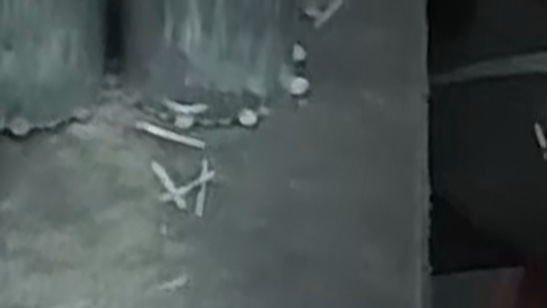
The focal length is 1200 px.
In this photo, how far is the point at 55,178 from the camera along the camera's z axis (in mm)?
555

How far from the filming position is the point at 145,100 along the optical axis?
610 mm

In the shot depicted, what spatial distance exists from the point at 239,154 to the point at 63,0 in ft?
0.370

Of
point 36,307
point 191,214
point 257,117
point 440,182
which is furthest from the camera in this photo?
point 440,182

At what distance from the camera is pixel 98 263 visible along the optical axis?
51.9 cm

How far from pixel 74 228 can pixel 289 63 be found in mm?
155

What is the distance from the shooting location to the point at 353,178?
57.4cm

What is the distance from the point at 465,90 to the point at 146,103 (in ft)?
1.110

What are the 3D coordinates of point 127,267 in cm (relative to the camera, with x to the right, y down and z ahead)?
(-6.4, 4.9, 51.9)

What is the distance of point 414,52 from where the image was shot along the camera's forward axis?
0.662m

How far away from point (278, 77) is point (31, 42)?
0.415ft

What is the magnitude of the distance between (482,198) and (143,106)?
1.016 ft

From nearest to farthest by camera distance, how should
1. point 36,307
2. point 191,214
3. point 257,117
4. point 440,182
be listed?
1. point 36,307
2. point 191,214
3. point 257,117
4. point 440,182

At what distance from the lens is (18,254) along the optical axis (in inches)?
20.54

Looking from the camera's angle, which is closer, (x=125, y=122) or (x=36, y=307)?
(x=36, y=307)

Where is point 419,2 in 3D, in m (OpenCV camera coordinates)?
(0.084, -0.087, 0.693)

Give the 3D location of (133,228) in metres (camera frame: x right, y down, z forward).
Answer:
(-0.063, 0.034, 0.537)

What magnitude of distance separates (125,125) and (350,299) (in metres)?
0.155

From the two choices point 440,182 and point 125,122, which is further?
point 440,182

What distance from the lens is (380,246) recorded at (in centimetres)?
54.0

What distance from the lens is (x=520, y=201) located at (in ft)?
2.744

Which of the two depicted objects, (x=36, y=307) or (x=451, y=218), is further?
(x=451, y=218)

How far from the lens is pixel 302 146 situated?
1.959 ft
